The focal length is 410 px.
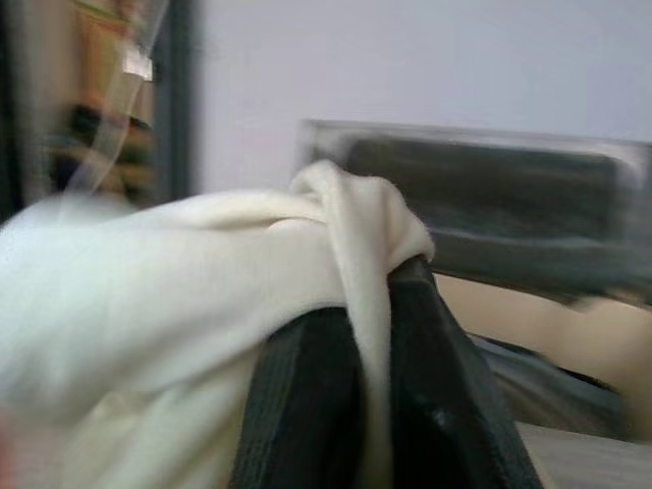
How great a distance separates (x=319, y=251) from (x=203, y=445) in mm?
37

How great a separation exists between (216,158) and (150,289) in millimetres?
829

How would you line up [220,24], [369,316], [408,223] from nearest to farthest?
[369,316]
[408,223]
[220,24]

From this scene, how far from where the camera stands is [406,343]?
0.194ft

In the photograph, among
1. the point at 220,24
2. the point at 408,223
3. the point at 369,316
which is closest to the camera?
the point at 369,316

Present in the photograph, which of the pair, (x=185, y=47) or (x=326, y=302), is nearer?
(x=326, y=302)

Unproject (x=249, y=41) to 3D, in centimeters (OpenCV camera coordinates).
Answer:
(-15.2, -39.0, 80.9)

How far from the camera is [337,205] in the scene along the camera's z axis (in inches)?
2.96

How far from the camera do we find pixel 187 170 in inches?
35.06

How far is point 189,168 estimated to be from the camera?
0.888 m

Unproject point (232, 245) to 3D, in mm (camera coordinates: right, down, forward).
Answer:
(-17, 1, 75)

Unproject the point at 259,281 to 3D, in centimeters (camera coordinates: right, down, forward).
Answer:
(-1.1, 0.7, 6.8)

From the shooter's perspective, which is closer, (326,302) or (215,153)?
(326,302)

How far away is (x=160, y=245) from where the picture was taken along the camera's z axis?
76 mm

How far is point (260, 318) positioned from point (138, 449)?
0.032 meters

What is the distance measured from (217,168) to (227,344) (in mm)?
834

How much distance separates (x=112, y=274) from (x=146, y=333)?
1.3 cm

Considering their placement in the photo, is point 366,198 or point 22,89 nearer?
point 366,198

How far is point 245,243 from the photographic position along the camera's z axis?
0.075m

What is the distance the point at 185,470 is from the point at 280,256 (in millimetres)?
38

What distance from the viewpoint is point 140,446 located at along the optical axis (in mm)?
69

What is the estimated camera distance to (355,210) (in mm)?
76

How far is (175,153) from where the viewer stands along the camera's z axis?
2.856 ft
